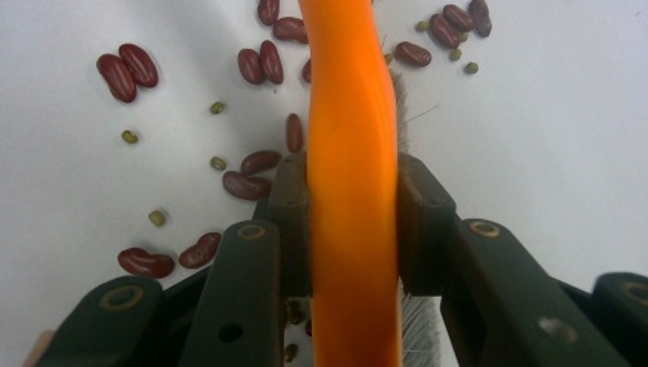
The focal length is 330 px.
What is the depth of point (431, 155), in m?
0.144
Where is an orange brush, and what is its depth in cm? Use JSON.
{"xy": [352, 153], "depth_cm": 7.2}
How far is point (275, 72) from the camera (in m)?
0.124
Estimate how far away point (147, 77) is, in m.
0.113
